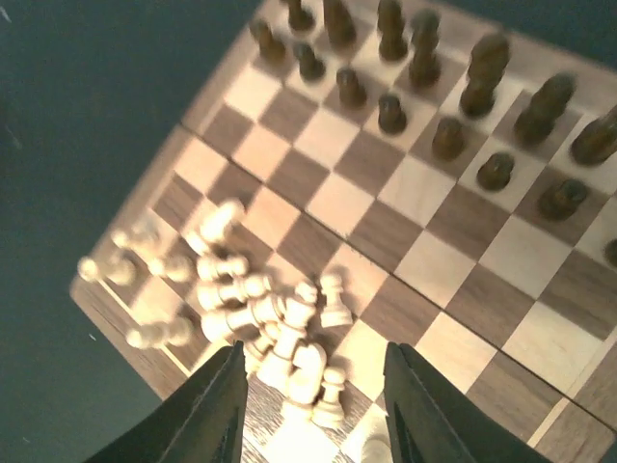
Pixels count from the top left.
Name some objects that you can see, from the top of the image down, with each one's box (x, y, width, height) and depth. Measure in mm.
wooden chessboard: [71, 0, 546, 463]; 191 mm
dark brown chess piece: [409, 9, 32, 79]; 198 mm
dark brown chess piece: [250, 19, 35, 47]; 233 mm
dark brown chess piece: [460, 33, 50, 86]; 154 mm
dark brown chess piece: [293, 42, 33, 41]; 222 mm
dark brown chess piece: [336, 68, 31, 41]; 207 mm
dark brown chess piece: [514, 72, 62, 74]; 176 mm
dark brown chess piece: [378, 94, 29, 41]; 193 mm
dark brown chess piece: [570, 106, 47, 60]; 158 mm
dark brown chess piece: [432, 117, 34, 43]; 181 mm
dark brown chess piece: [476, 152, 39, 40]; 172 mm
dark brown chess piece: [538, 178, 50, 43]; 162 mm
white chess piece: [200, 198, 45, 45]; 219 mm
white chess piece: [197, 255, 52, 26]; 217 mm
white chess piece: [148, 255, 48, 28]; 226 mm
white chess piece: [77, 257, 60, 29]; 239 mm
white chess piece: [320, 273, 33, 55]; 189 mm
white chess piece: [197, 274, 76, 37]; 212 mm
white chess piece: [126, 316, 68, 33]; 217 mm
white chess piece: [312, 367, 33, 61]; 184 mm

